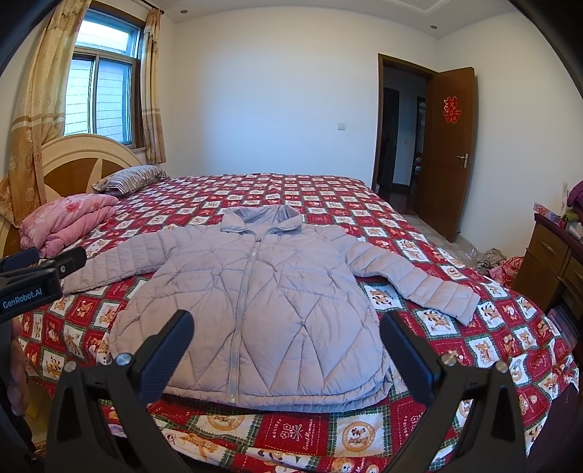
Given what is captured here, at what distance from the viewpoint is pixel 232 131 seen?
7.195 feet

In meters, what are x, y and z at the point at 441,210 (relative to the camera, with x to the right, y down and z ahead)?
(1.856, -0.450, 2.143)

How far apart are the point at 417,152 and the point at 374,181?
225.4 cm

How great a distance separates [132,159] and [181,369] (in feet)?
6.662

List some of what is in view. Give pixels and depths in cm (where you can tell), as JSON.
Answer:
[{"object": "open door", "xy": [448, 152], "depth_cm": 185.0}, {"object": "wooden dresser", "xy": [554, 262]}]

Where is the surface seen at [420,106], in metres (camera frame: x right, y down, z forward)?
(2.701, -2.827, 3.174)

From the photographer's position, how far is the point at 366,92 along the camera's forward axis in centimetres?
197.7

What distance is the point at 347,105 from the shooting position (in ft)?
6.793

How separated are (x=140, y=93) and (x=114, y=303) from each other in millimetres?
2170

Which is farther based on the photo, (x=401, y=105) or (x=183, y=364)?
(x=401, y=105)

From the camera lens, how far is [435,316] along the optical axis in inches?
14.30

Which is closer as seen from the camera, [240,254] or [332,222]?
[240,254]

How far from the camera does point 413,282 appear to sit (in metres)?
0.454

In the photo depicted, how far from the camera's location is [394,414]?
23.3 cm

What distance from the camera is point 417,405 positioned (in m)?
0.233

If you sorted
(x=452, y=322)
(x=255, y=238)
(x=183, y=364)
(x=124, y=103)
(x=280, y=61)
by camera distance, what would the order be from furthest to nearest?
(x=280, y=61), (x=124, y=103), (x=255, y=238), (x=452, y=322), (x=183, y=364)

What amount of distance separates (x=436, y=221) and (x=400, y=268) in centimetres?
239.8

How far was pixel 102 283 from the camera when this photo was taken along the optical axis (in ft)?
1.444
